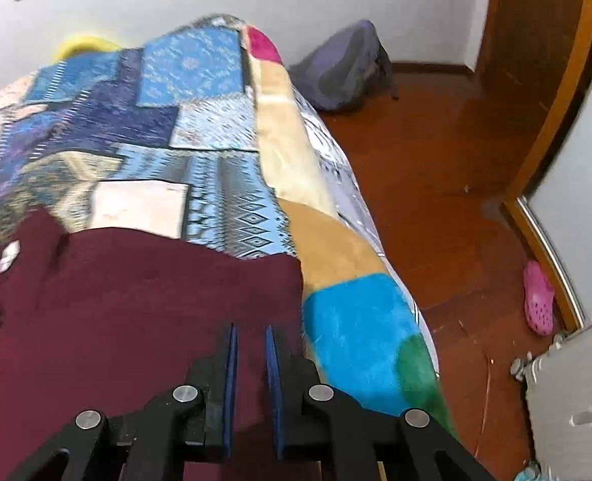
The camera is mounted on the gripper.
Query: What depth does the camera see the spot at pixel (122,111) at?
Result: 0.457m.
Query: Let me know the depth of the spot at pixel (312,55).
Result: 1.204m.
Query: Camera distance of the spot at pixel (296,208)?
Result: 0.295m.
